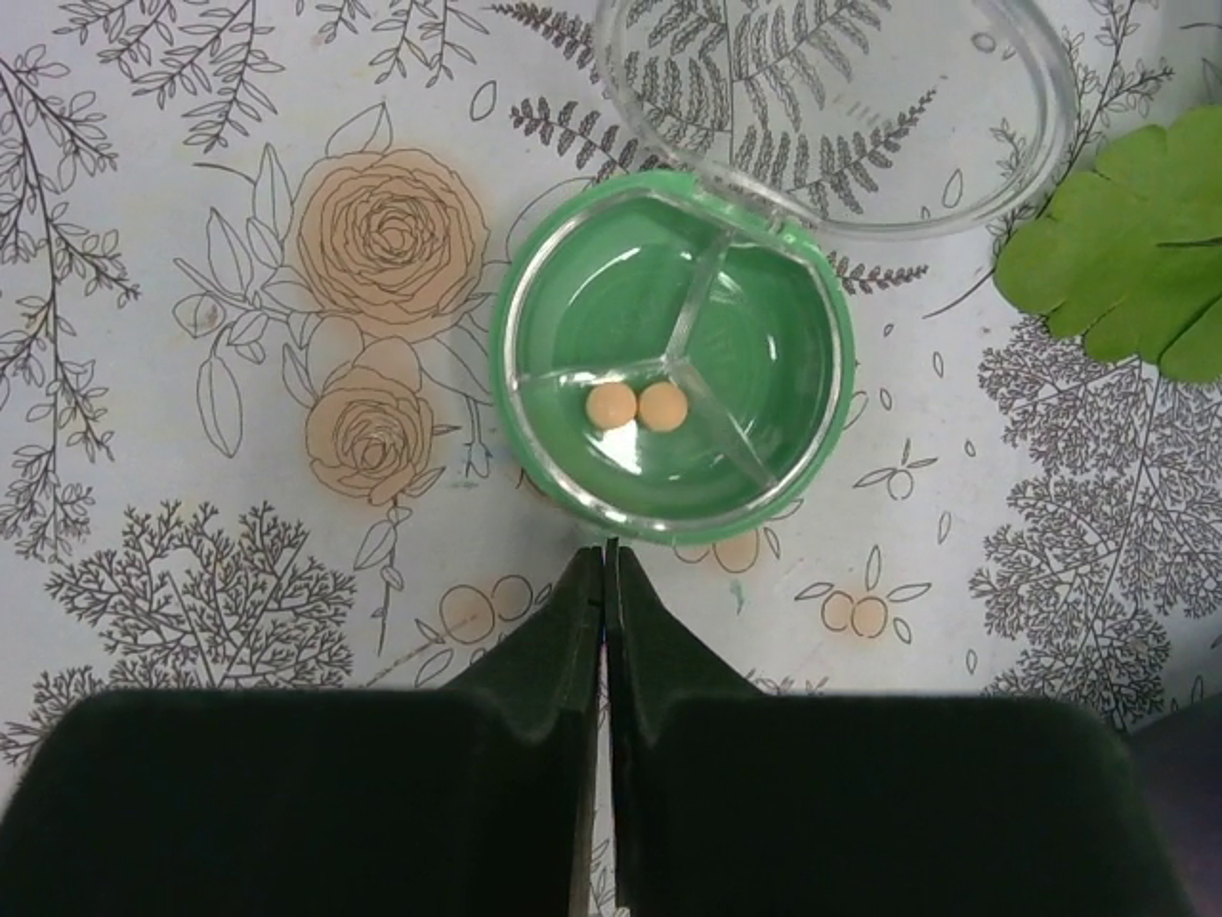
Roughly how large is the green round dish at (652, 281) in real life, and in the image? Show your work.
Actual span ≈ 7.2 cm
Opposite edges: (505, 281), (832, 442)
Span in the image = √((832 - 505)² + (442 - 281)²) = 364 px
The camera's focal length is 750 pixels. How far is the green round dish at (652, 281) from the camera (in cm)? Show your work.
Distance = focal length · actual span / span in the image = 750 · 7.2 / 364 = 14.8 cm
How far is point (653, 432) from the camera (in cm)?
15.4
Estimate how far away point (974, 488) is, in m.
0.176
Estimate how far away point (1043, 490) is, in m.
0.179
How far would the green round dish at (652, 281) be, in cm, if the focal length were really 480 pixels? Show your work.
Distance = focal length · actual span / span in the image = 480 · 7.2 / 364 = 9.5 cm
